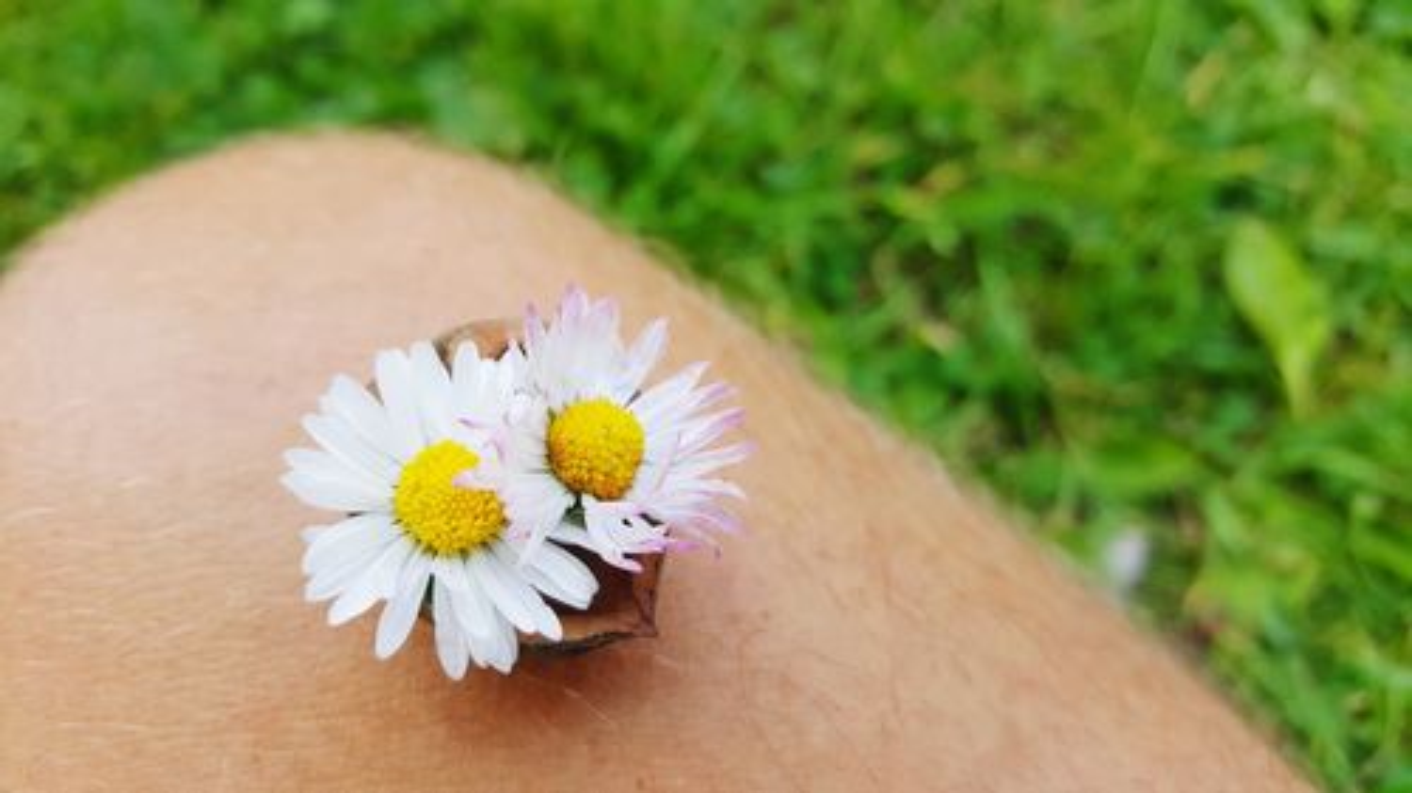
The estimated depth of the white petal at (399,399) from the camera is 8.7 inches.
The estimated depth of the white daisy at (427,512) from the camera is 8.5 inches.
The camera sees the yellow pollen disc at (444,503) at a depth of 8.5 inches.
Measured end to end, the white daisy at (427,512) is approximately 1.0 inches.
